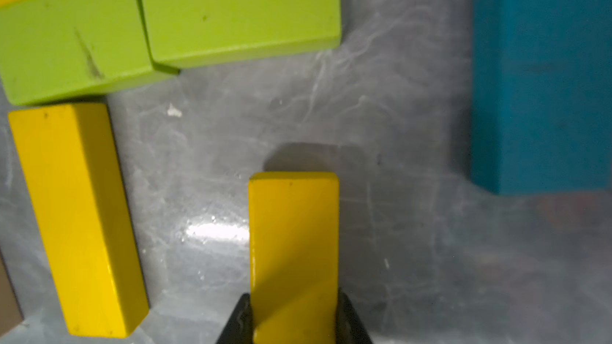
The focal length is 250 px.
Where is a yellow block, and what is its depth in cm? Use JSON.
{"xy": [293, 200], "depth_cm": 7.7}
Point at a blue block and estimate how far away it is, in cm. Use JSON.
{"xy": [550, 1], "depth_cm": 6.1}
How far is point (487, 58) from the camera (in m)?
0.07
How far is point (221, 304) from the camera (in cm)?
11.1
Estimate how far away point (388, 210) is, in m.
0.09
